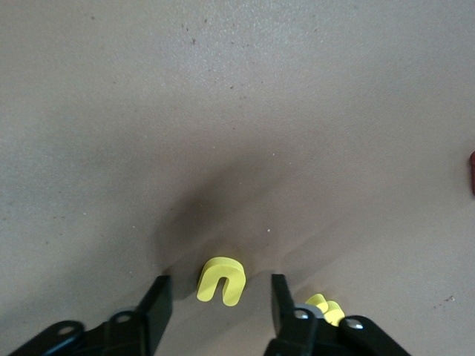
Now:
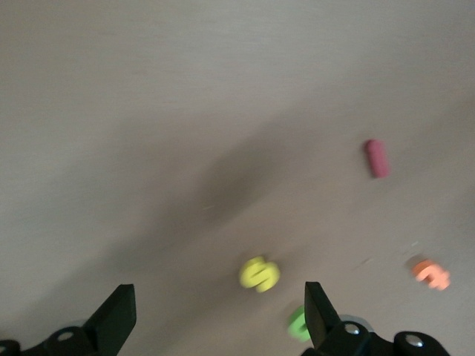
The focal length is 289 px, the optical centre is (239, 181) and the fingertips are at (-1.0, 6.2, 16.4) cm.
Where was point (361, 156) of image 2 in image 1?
[465, 169]
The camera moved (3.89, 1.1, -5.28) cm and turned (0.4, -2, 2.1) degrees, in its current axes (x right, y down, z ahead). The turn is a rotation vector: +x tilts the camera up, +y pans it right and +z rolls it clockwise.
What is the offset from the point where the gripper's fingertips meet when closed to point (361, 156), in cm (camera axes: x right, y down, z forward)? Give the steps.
Match in image 1: (465, 169)
Lens distortion: small
With the camera's turn undone = (465, 169) rotated by (-0.4, 2, -2.1) degrees = (481, 162)
Shift in x = 481 - 361 = 120 px
Pixels from centre = 481 - 239 = 242 px
Depth = (focal length × move right - pixels from centre × move ahead) / shift = (289 × 3.89 - 242 × (-5.28)) / 120 = (1124.21 - (-1277.76)) / 120 = 2401.97 / 120 = 20.0 cm
Right of the camera = (x - centre x) × depth / focal length = (361 - 239) × 20.0 / 289 = 8.4 cm
Down from the camera = (y - centre y) × depth / focal length = (156 - 181) × 20.0 / 289 = -1.7 cm
Offset = (right, down, depth) - fingertips = (8.4, -1.7, 20.0) - (-1.0, 6.2, 16.4) = (9.4, -7.9, 3.6) cm
Between the fingers? no
